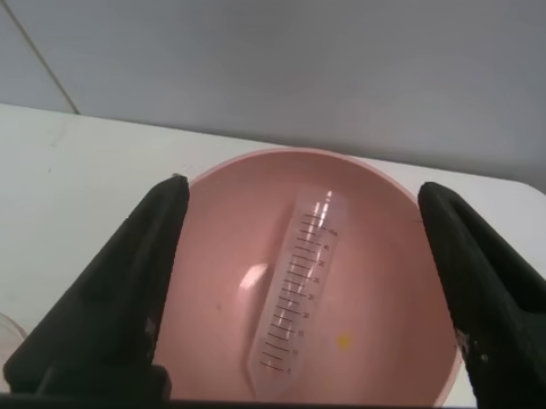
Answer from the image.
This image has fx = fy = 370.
<question>Find the pink bowl. Give the pixel, then the depth in meters. Don't guess: give 'can't see it' if it isn't shown.</question>
<answer>(213, 238), 0.214 m</answer>
<question>Guess how far point (241, 297) is from the lens. (Unit: meters)</question>
<answer>Roughly 0.227 m</answer>
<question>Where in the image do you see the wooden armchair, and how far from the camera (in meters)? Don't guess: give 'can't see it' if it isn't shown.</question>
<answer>can't see it</answer>
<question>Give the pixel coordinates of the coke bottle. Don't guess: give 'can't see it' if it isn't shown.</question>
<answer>can't see it</answer>
<question>Is point (116, 131) more remote from the camera than point (123, 21)? Yes or no?</question>
<answer>Yes</answer>
